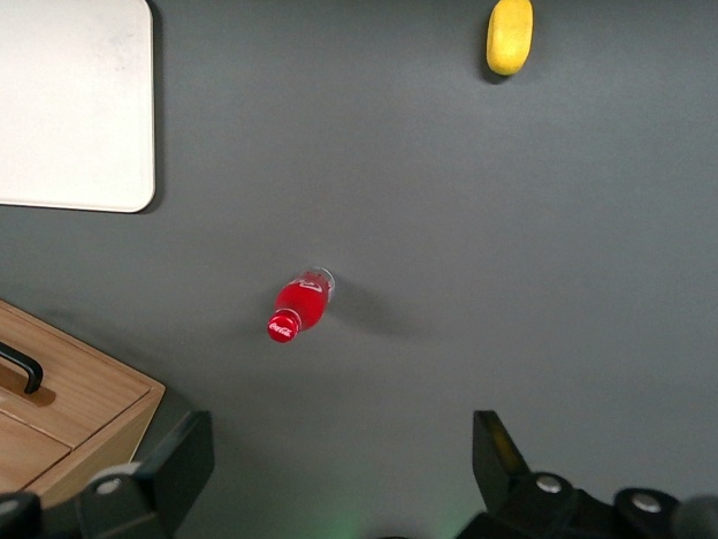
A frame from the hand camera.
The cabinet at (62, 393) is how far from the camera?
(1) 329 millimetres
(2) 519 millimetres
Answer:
(2)
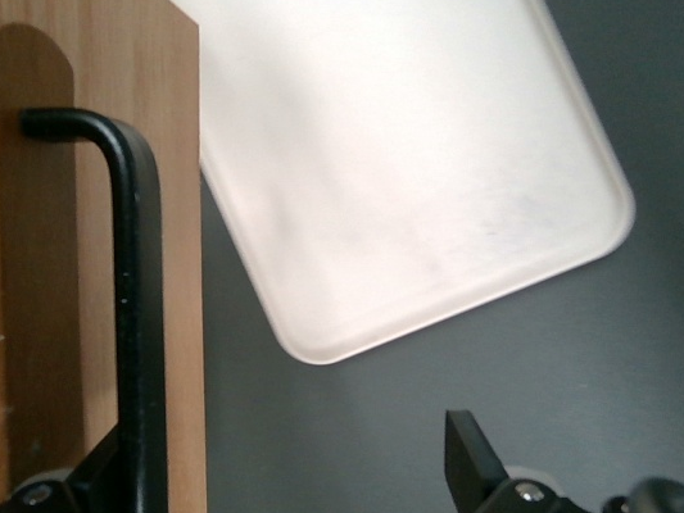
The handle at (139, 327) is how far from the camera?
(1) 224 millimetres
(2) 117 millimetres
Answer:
(2)
